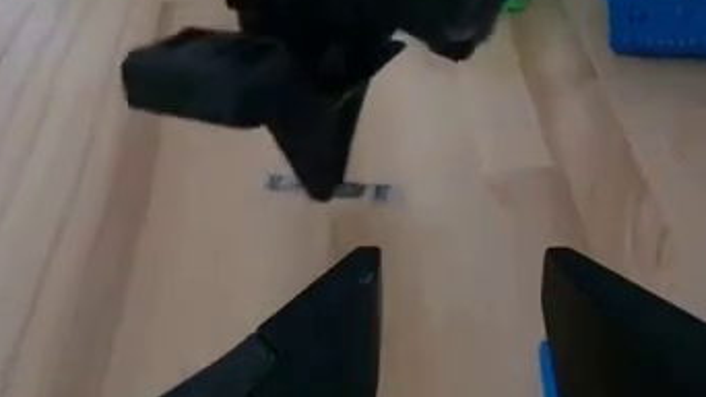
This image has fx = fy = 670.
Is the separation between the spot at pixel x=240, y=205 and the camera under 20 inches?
Yes
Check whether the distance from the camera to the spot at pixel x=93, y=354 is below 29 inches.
Yes
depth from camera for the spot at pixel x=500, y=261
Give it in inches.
About 14.0 inches
